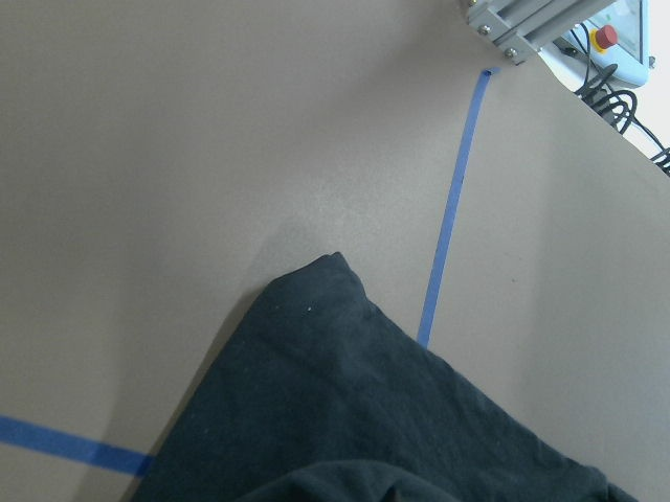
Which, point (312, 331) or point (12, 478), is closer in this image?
point (12, 478)

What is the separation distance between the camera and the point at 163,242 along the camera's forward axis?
0.817 ft

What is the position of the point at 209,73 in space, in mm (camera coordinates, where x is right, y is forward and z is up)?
(-72, 280, 104)

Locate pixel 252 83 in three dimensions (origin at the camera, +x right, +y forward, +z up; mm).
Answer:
(-50, 293, 103)

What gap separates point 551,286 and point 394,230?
162 mm

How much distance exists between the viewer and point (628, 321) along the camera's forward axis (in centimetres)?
44.8

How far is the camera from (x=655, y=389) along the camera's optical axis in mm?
449

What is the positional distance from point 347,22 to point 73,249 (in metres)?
0.23

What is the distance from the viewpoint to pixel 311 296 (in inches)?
10.17

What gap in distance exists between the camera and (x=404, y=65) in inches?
14.23

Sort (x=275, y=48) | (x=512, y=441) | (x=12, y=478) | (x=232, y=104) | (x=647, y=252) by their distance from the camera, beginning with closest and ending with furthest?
(x=12, y=478)
(x=232, y=104)
(x=275, y=48)
(x=512, y=441)
(x=647, y=252)

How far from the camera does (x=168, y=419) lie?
9.24 inches

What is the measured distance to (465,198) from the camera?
14.49 inches

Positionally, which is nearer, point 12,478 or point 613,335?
point 12,478

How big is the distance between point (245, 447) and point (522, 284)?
0.25m

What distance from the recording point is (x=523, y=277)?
385 millimetres

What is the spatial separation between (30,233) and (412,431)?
0.745 ft

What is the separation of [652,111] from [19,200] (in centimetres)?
84.7

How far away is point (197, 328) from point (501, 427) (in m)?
0.21

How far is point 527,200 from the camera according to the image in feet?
1.33

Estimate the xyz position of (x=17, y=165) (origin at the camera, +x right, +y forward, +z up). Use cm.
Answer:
(-14.6, 22.3, 4.0)

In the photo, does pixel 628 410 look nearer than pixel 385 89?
No

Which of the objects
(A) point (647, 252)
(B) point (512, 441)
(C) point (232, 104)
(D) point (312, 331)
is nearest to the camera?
(D) point (312, 331)
